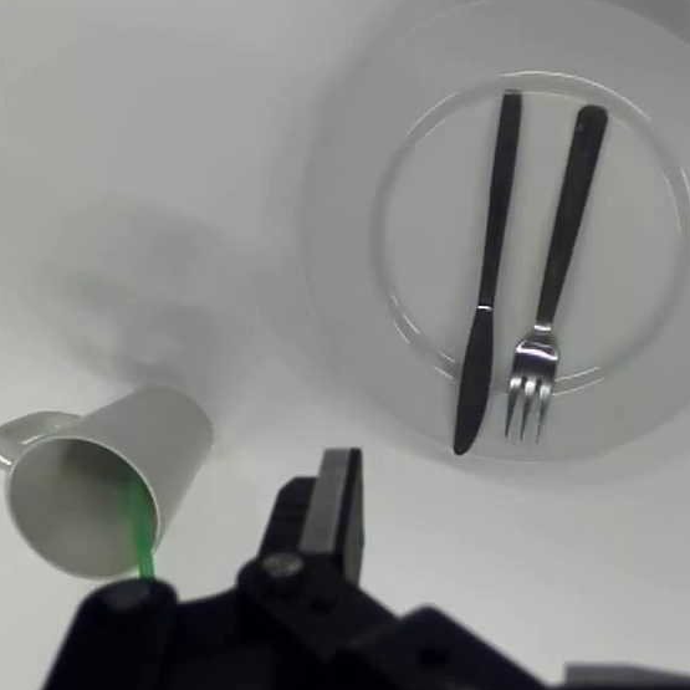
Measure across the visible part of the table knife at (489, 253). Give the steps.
True size ≈ 20.0 cm
Endpoints: (468, 449), (508, 92)
Size in pixels = sqrt((508 - 468)^2 + (449 - 92)^2) = 359 px
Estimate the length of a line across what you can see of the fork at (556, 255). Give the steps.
True size ≈ 19.0 cm
Endpoints: (519, 440), (587, 106)
Size in pixels = sqrt((587 - 519)^2 + (440 - 106)^2) = 341 px
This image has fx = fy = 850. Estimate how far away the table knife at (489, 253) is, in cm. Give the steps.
Distance from the camera = focal length * true size / size in pixels = 850 * 20.0 / 359 = 47.4 cm
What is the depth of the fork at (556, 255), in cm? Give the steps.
Distance from the camera = focal length * true size / size in pixels = 850 * 19.0 / 341 = 47.4 cm
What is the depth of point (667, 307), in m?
0.477
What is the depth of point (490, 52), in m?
0.440
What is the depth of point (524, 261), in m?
0.480
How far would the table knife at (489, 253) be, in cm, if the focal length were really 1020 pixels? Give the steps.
Distance from the camera = focal length * true size / size in pixels = 1020 * 20.0 / 359 = 56.8 cm
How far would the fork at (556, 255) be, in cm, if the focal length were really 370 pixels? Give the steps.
Distance from the camera = focal length * true size / size in pixels = 370 * 19.0 / 341 = 20.6 cm
